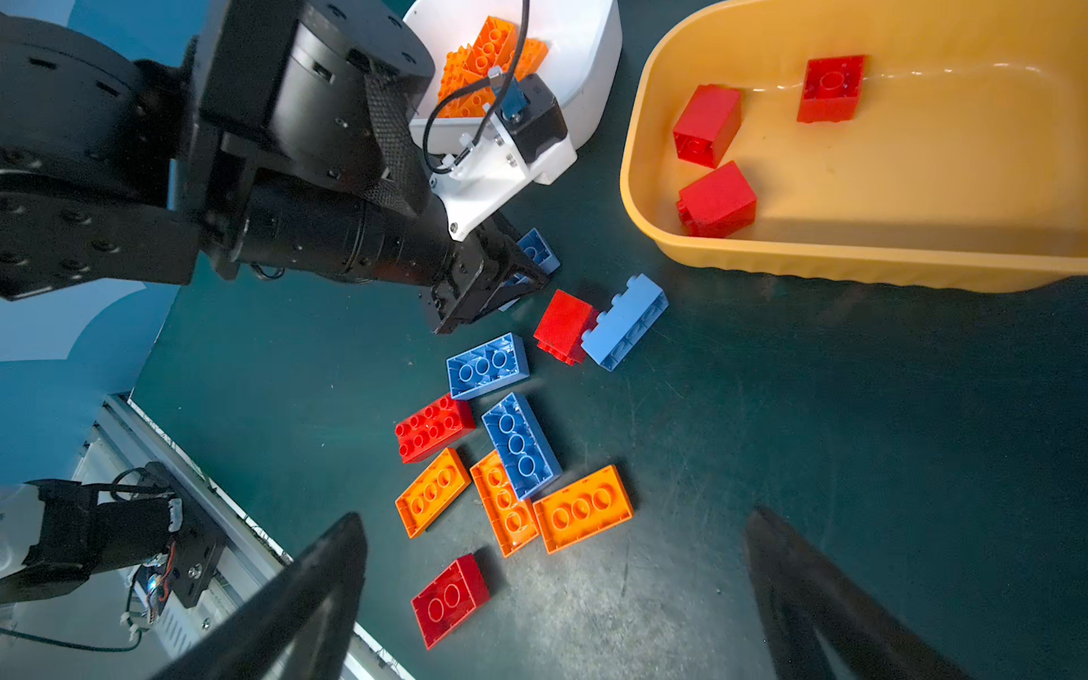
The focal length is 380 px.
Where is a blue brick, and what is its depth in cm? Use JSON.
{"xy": [640, 305], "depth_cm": 26.2}
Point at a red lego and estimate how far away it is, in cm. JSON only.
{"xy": [833, 76], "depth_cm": 26.0}
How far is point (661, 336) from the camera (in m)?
0.281
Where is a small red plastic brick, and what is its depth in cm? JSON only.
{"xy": [455, 593], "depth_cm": 27.7}
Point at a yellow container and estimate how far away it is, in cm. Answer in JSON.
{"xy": [938, 192], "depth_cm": 23.5}
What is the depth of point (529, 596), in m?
0.271
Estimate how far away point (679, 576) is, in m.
0.239
